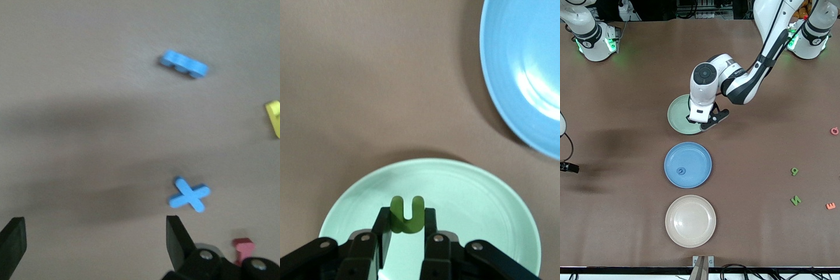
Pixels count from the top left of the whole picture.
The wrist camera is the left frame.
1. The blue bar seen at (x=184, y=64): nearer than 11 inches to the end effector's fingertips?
yes
